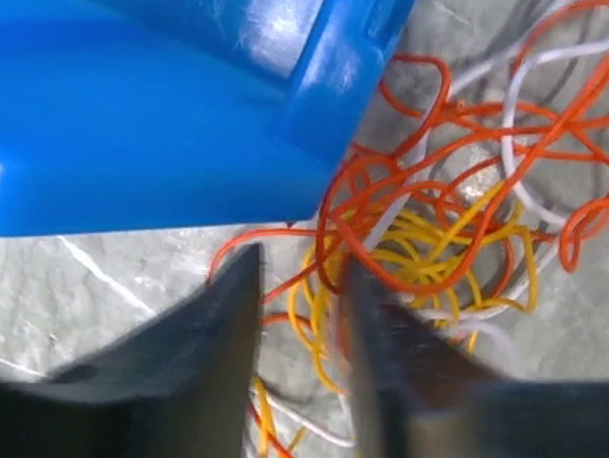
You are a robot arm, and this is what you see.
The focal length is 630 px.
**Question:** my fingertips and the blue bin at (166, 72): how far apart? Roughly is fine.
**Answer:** 5 cm.

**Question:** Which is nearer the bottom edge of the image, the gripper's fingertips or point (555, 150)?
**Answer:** The gripper's fingertips.

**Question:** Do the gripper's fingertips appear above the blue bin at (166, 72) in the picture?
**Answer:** No.

